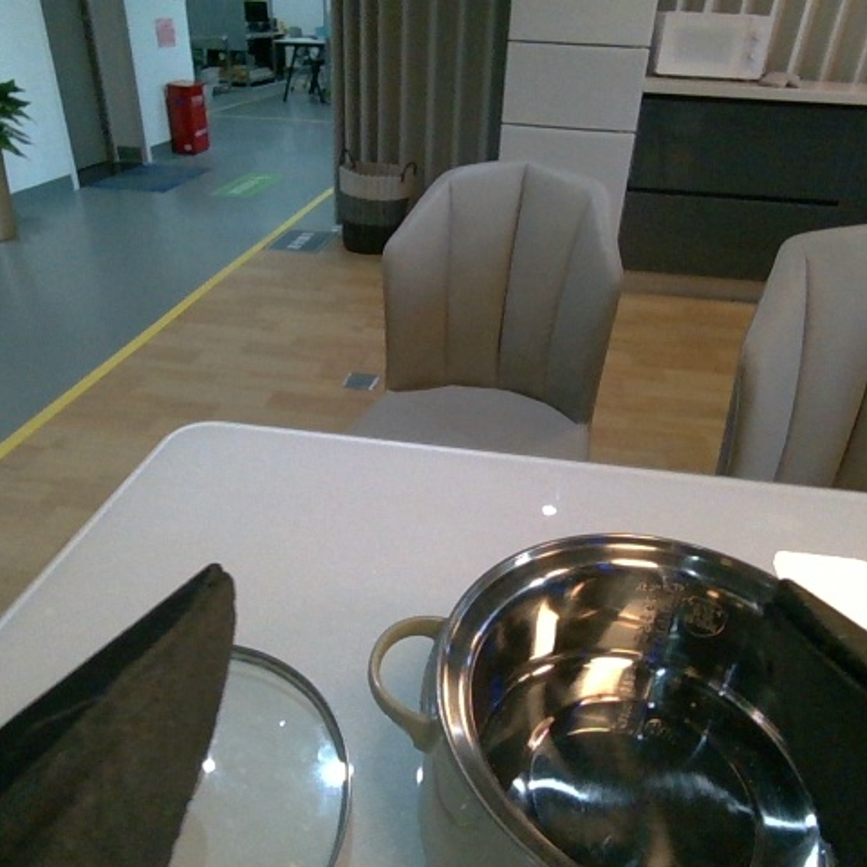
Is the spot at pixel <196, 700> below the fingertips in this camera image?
Yes.
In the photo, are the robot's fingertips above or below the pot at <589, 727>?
Above.
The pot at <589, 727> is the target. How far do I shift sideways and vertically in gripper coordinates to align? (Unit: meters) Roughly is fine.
Right by 0.09 m, then down by 0.31 m.
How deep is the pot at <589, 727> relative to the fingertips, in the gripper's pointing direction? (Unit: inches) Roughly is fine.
9 in.
